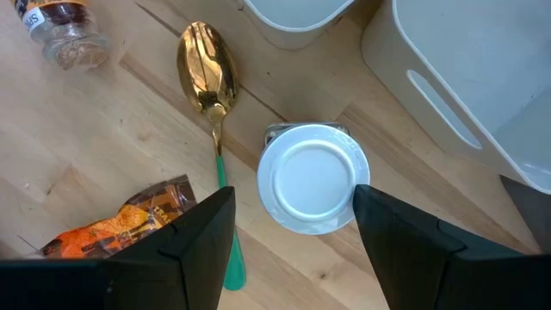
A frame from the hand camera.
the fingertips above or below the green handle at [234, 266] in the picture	above
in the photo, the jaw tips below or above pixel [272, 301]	above
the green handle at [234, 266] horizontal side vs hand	left
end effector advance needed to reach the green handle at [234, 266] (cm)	8
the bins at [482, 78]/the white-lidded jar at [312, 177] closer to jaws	white-lidded jar
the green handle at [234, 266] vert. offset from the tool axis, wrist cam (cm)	down 11
